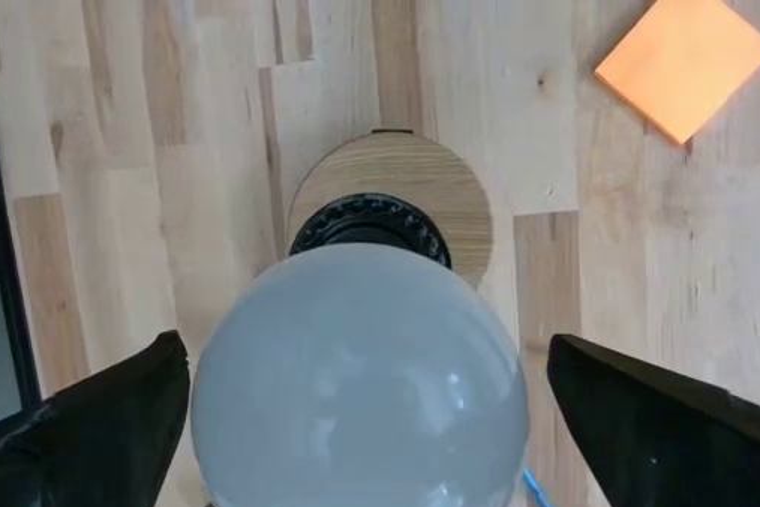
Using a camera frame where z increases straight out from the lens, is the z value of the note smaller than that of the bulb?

no

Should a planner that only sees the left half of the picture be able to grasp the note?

no

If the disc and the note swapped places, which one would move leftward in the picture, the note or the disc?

the note

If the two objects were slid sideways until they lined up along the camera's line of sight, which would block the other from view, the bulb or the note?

the bulb

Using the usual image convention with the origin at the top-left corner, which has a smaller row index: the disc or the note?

the note

